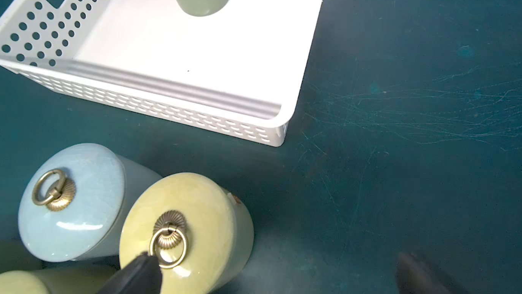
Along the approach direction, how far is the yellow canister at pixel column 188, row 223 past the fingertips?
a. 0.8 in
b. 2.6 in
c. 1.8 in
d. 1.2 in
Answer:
b
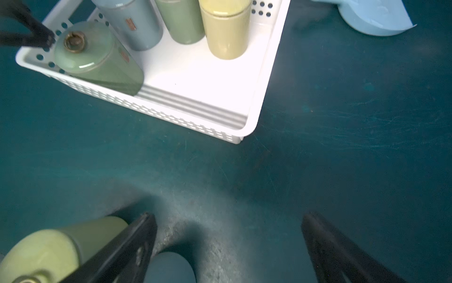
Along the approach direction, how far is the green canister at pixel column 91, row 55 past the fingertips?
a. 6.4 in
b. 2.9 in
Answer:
a
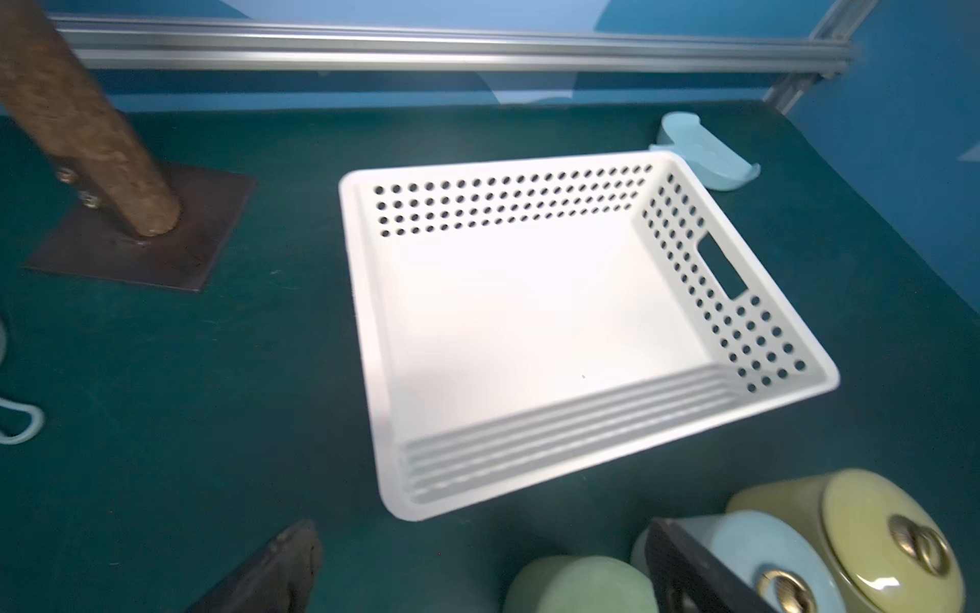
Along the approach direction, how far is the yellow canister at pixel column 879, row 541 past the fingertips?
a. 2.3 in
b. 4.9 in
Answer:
a
